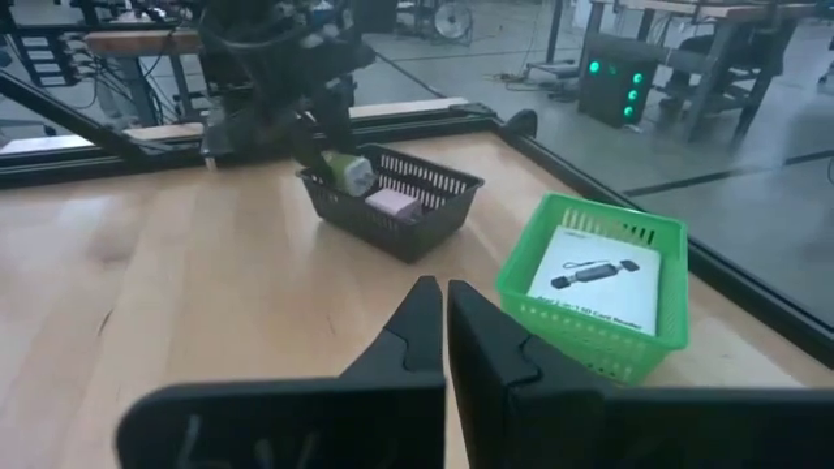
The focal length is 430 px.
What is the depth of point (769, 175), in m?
2.646
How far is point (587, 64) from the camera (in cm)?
359.9
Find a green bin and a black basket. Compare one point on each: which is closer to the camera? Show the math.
Green bin: at (620, 352), depth ≈ 26.3 cm
Black basket: at (441, 186), depth ≈ 44.2 cm
Depths: 26.3 < 44.2
Closer to the camera: green bin
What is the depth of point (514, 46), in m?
4.773
